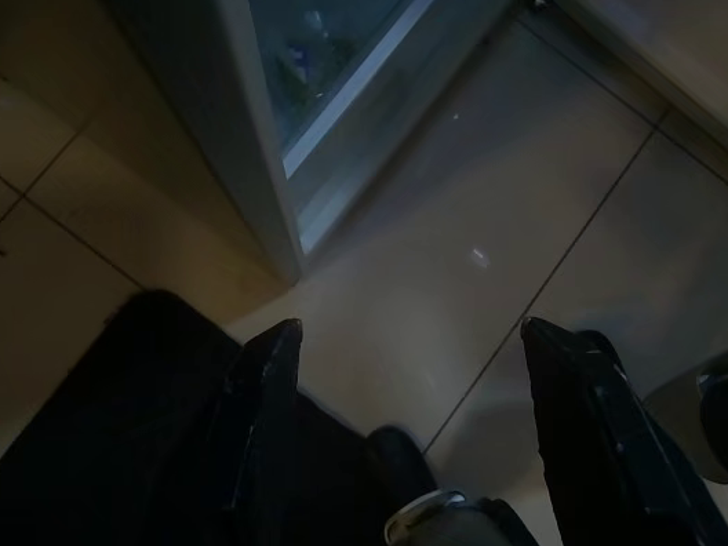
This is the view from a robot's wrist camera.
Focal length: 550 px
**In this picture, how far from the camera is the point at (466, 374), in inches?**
26.5 in.

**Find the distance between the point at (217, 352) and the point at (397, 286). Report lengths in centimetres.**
22.9 cm.

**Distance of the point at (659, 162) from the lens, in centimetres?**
70.0 cm.

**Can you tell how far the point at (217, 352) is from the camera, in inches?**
25.7 in.

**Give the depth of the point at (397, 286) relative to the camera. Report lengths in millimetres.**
674 mm.

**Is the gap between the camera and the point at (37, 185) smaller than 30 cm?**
No.

